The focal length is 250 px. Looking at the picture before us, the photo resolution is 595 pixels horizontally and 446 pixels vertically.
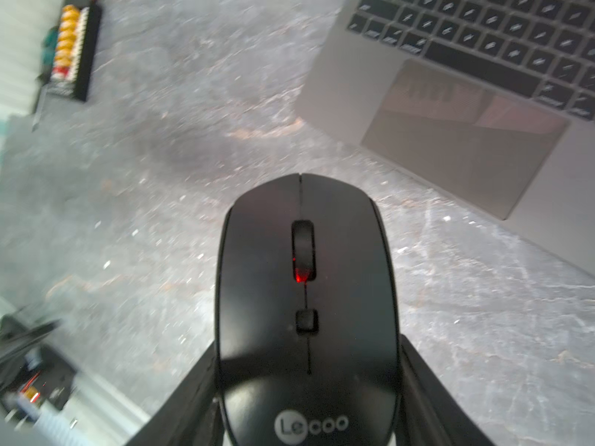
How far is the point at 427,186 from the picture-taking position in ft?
0.752

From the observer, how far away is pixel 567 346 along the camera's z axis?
192mm

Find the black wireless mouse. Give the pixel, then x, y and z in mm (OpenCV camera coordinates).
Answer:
(306, 294), at (3, 20, 78)

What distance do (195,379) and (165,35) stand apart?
425mm

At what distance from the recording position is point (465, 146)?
0.716ft

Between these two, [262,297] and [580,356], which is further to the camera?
[580,356]

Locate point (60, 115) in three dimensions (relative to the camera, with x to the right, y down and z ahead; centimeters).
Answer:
(-40.0, -17.0, 43.6)

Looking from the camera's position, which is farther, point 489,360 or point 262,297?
point 489,360

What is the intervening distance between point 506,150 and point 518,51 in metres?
0.078

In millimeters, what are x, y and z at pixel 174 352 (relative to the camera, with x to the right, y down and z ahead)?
(-158, 156, 336)

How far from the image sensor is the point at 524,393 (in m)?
0.202

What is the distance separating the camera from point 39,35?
41.4cm

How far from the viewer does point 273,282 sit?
7.9 centimetres

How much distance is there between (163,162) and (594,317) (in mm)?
467

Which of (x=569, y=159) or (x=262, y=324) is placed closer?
(x=262, y=324)

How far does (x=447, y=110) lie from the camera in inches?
8.79

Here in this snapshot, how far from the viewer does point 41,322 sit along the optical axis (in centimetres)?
44.2

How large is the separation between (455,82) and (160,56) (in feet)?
1.228
